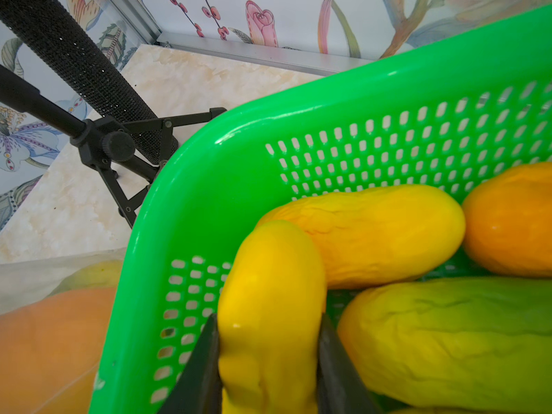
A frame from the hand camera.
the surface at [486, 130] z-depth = 100 mm.
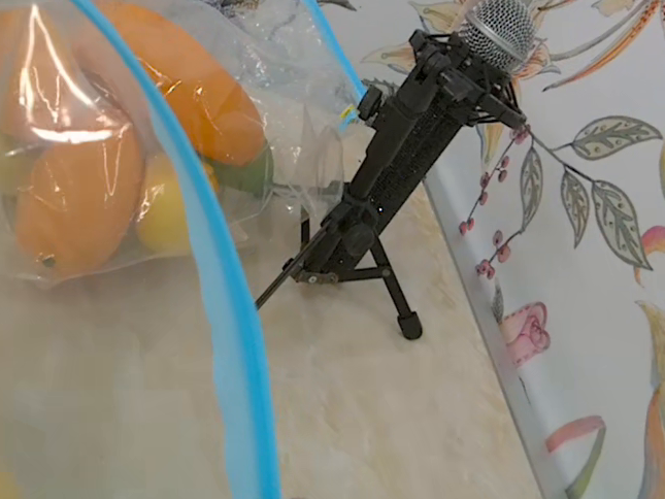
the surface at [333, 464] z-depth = 446 mm.
